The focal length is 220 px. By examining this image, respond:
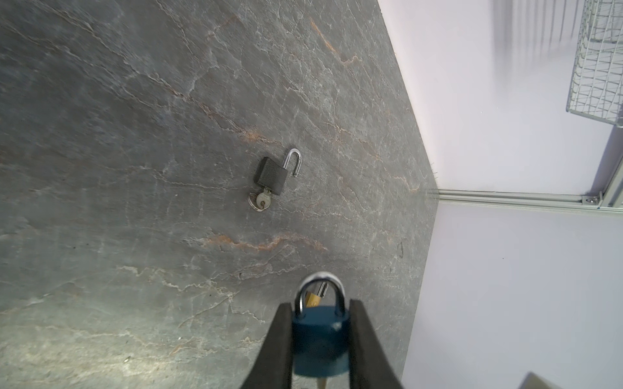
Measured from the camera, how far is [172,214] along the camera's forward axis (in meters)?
0.175

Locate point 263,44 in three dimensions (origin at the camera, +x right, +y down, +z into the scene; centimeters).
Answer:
(-5.5, -14.3, 22.8)

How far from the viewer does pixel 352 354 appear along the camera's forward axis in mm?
73

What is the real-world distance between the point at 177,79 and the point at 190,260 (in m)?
0.139

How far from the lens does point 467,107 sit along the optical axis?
0.535m

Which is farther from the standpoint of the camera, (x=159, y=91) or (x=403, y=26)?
(x=403, y=26)

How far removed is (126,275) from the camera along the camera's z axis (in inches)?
6.13

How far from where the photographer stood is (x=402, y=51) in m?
0.475

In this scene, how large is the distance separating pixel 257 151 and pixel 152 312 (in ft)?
0.507

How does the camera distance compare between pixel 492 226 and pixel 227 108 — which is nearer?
pixel 227 108

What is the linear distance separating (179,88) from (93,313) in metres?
0.160

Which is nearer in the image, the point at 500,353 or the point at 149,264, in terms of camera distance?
the point at 149,264

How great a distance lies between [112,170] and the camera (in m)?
0.148

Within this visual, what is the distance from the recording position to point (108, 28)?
14.3 cm

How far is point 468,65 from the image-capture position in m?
0.461

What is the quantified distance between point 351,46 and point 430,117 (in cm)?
35.6

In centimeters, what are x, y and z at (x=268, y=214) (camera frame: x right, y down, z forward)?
(-5.2, 2.4, 24.3)

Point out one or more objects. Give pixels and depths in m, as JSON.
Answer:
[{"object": "black padlock", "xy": [272, 173], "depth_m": 0.230}, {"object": "brass padlock", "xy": [314, 299], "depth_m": 0.290}, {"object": "blue padlock", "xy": [319, 340], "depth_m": 0.075}]
